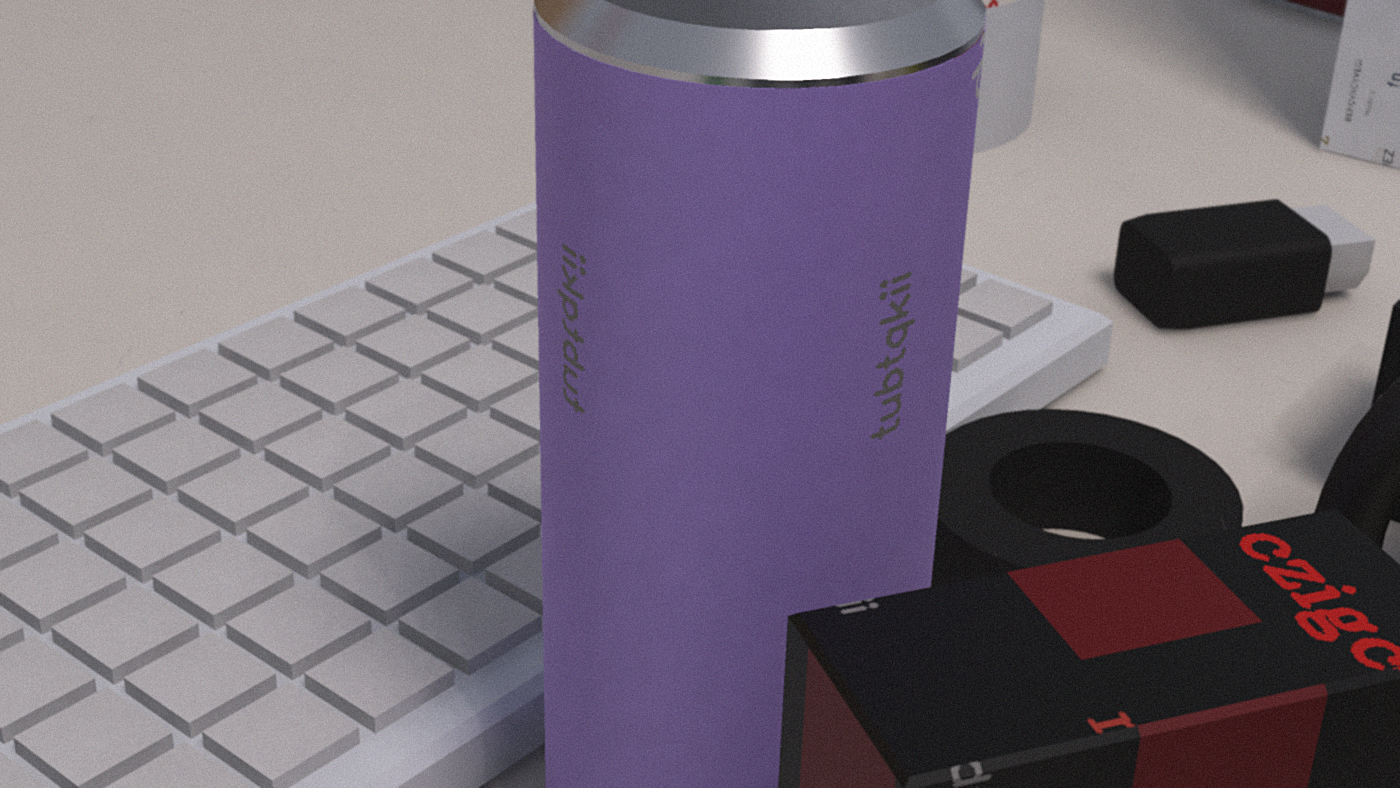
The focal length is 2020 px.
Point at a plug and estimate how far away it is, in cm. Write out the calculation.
Position in the image: (1237, 262)
Endpoints: (1113, 277), (1373, 247)
Apparent span = √((1373 − 1113)² + (277 − 247)²) = 262 px
Real span ≈ 5.8 cm
Depth = focal length × real span ÷ apparent span = 2020 × 5.8 ÷ 262 = 44.7 cm
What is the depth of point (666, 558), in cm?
24.7
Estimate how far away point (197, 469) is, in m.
0.358
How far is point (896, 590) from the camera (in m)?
0.258
